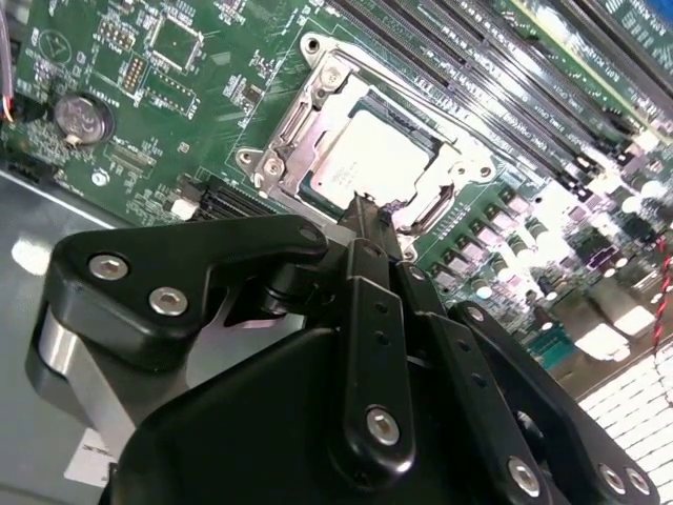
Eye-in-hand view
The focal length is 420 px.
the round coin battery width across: 2.3 centimetres
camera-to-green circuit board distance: 18.9 centimetres
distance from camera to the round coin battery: 17.3 centimetres
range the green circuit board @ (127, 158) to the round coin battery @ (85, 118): 2.3 centimetres
